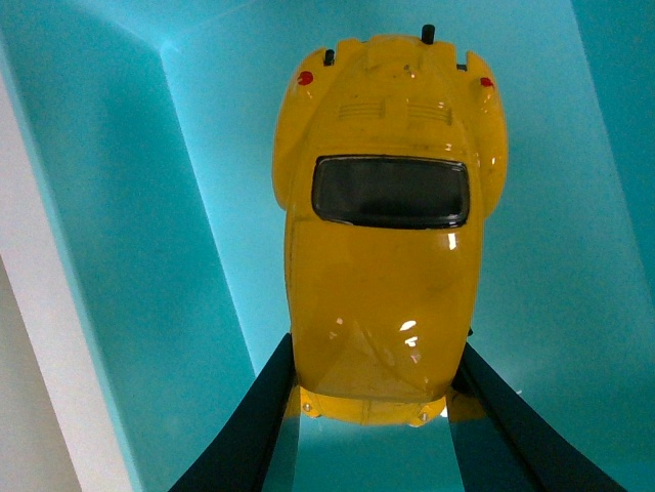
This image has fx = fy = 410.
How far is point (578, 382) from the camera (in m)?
0.22
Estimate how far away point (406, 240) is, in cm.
7.0
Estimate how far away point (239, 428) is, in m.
0.07
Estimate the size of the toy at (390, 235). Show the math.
Actual size: about 7.5 cm
Edge pixels: (390, 36), (390, 423)
Size in the image = 423 - 36 = 387 px
